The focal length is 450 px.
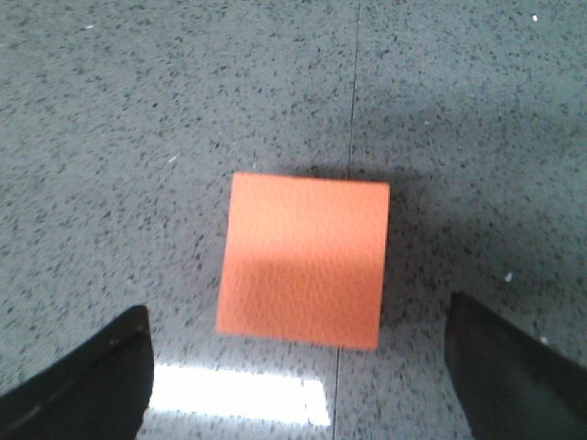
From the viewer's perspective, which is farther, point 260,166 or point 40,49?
point 40,49

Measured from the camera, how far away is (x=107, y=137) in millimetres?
250

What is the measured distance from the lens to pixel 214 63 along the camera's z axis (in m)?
0.251

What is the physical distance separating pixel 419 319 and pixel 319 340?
76 millimetres

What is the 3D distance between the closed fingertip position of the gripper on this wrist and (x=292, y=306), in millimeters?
50

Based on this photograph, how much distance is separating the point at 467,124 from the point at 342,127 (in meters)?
0.063

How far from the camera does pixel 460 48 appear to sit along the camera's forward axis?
9.39 inches

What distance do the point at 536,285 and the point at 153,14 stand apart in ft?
0.814

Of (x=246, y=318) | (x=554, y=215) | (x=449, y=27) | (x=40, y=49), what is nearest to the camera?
(x=246, y=318)

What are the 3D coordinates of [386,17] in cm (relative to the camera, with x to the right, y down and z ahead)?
(5.2, -10.3, 24.5)

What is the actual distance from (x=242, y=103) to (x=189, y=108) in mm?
30

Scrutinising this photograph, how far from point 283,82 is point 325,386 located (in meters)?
0.158

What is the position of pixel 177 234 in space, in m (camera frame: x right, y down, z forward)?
(-0.060, 0.013, 0.238)

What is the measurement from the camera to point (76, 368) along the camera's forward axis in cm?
8.4

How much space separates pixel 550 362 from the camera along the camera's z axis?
8.1 cm

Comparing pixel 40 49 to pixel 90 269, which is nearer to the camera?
pixel 90 269

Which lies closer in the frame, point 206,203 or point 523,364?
point 523,364

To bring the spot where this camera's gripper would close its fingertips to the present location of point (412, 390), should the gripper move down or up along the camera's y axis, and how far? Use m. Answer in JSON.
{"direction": "down", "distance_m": 0.053}

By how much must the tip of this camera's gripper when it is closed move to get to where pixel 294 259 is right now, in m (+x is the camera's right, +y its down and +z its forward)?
(-0.001, -0.013, 0.053)

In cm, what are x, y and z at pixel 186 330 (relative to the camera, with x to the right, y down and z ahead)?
(-5.3, 6.1, 22.9)

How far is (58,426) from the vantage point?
7.2 cm

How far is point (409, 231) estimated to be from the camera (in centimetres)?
22.6

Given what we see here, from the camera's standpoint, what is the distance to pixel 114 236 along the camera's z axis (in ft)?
0.790

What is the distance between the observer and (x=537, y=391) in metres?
0.076

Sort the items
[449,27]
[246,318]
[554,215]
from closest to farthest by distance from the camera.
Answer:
1. [246,318]
2. [554,215]
3. [449,27]

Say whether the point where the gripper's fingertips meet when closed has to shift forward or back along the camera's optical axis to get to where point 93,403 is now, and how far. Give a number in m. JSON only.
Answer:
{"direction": "back", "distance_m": 0.032}

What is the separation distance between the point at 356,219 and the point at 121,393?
0.333 feet
